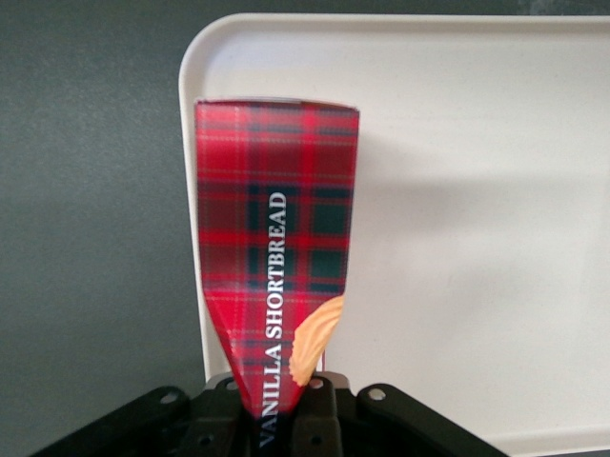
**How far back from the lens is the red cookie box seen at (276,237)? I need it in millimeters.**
91mm

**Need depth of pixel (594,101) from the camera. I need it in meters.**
0.208m

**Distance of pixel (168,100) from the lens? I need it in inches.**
7.4in

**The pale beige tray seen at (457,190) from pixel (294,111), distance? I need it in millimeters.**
155mm

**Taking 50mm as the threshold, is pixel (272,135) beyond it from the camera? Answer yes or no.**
Yes

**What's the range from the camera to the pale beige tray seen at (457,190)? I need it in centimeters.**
21.1cm

